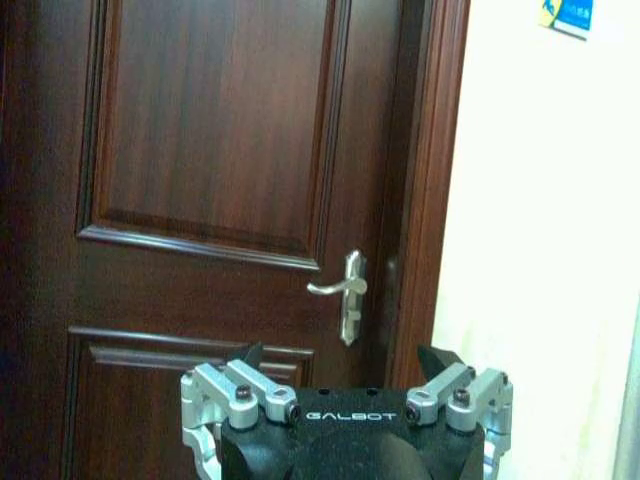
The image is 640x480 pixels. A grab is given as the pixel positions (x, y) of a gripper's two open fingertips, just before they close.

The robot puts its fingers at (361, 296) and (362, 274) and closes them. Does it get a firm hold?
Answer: No

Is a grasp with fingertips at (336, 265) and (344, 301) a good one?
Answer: Yes

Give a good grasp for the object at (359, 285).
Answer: [[333, 296], [334, 273]]

